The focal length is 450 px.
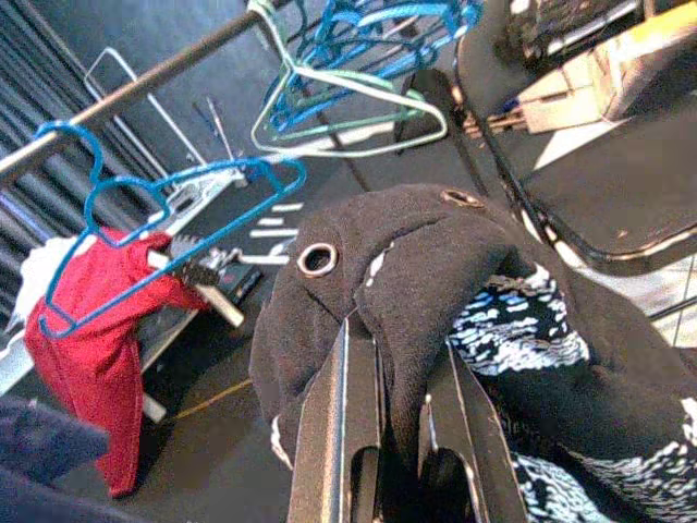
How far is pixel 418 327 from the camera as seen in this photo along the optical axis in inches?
2.90

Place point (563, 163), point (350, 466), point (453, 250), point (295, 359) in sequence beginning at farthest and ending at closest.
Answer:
point (563, 163)
point (295, 359)
point (453, 250)
point (350, 466)

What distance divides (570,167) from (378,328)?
3.008 feet

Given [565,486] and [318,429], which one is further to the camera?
[565,486]

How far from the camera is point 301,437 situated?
0.067 metres

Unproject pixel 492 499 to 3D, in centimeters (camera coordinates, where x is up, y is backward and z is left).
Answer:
(-3.4, -6.2, -2.0)

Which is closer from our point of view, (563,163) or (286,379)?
(286,379)

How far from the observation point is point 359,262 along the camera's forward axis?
0.311ft

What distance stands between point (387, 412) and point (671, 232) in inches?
27.91

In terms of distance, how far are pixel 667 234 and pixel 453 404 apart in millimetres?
701

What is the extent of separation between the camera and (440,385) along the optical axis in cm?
7.2

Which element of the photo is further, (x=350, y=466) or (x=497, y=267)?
(x=497, y=267)

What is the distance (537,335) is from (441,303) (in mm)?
30

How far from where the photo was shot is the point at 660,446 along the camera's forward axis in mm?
108

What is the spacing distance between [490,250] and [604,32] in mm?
829

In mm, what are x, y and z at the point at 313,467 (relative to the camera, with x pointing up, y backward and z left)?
(-29, -62, 6)

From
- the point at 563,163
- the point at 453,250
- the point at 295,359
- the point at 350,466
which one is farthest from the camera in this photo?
the point at 563,163

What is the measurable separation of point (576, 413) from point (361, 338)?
59 mm

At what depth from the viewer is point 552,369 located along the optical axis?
9.7 centimetres

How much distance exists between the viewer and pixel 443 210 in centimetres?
9.6

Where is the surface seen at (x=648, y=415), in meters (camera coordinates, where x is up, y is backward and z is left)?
(-0.038, -0.108, -0.072)

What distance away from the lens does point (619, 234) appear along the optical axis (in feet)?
2.202

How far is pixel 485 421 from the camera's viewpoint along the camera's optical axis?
68 mm
